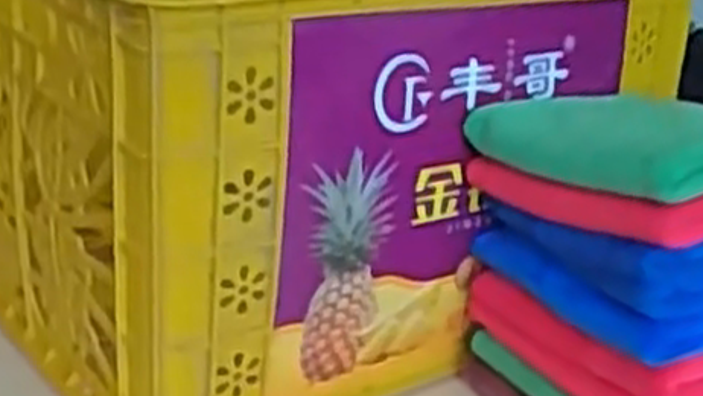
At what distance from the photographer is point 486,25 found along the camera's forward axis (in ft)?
2.540

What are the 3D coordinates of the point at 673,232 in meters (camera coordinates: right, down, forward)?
(0.183, 0.020, 0.633)

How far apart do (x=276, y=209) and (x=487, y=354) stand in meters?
0.212

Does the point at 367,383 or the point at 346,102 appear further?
the point at 367,383

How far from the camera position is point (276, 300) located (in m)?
0.714

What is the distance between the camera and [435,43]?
2.414 ft

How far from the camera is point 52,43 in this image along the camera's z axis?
744 millimetres

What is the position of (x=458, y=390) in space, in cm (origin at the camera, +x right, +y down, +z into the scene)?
(7.9, 14.1, 83.4)

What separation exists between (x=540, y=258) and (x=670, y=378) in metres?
0.123

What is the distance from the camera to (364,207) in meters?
0.731

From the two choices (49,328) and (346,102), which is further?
(49,328)

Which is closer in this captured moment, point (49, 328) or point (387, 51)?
point (387, 51)

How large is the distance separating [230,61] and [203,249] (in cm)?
11.5

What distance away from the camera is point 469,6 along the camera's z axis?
2.511ft

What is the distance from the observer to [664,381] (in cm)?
65.5

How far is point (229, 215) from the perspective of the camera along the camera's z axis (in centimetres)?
67.2

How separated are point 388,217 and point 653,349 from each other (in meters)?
0.193

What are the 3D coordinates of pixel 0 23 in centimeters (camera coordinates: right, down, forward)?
(-24.5, -12.3, 82.0)

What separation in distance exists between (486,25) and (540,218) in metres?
0.145

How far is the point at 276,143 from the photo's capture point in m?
0.680

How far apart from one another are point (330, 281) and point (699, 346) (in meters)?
0.234
